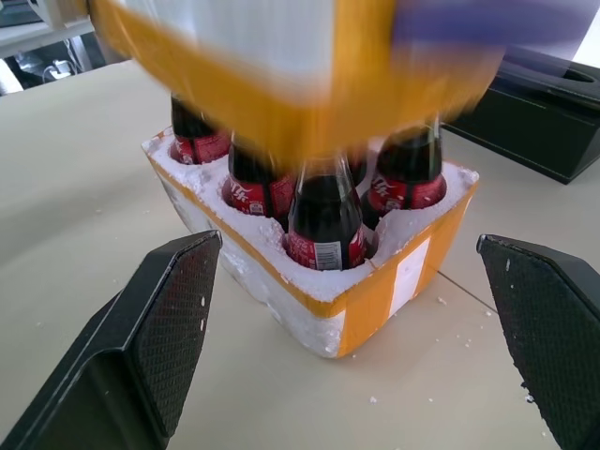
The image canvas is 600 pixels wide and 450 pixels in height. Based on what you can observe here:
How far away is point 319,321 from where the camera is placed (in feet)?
0.768

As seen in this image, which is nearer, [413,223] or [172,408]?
[172,408]

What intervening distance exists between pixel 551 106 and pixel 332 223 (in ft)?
1.103

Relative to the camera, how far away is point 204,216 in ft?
0.995

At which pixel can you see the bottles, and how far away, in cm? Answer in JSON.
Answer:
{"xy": [323, 220], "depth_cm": 22.3}

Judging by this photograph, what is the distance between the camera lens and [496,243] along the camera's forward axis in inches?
3.71

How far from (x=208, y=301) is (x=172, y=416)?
30 millimetres

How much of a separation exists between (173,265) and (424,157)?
0.722 ft

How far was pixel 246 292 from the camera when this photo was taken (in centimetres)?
34.0

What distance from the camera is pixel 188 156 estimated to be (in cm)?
33.1

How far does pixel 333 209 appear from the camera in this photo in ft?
0.719

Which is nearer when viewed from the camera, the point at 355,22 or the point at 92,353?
the point at 92,353

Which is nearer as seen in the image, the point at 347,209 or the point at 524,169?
the point at 347,209

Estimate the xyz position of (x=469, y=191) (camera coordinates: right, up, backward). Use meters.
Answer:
(0.129, 0.025, -0.273)

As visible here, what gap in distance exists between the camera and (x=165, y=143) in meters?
0.351

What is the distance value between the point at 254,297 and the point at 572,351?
277 millimetres

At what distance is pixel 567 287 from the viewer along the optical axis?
0.224ft

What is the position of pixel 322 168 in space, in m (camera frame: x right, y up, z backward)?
(0.015, 0.032, -0.208)
